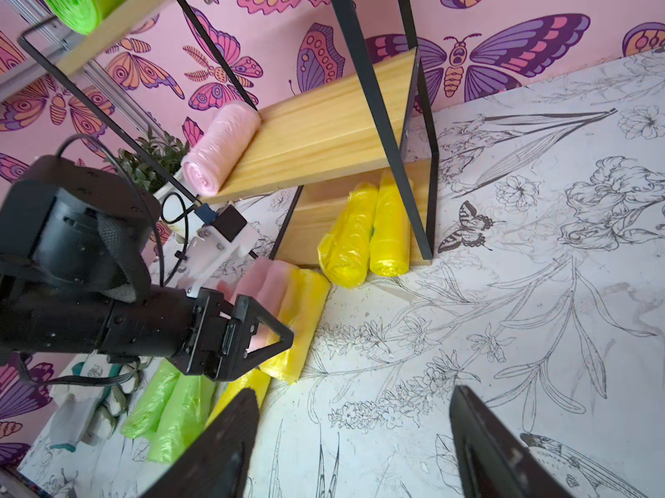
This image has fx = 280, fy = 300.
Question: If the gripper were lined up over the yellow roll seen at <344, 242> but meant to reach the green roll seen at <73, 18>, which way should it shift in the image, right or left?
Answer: Left

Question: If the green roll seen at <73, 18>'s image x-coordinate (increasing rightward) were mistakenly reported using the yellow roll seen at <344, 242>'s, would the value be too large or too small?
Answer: Too large

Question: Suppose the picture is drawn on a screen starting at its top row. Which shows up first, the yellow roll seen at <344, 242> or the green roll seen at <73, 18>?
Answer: The green roll

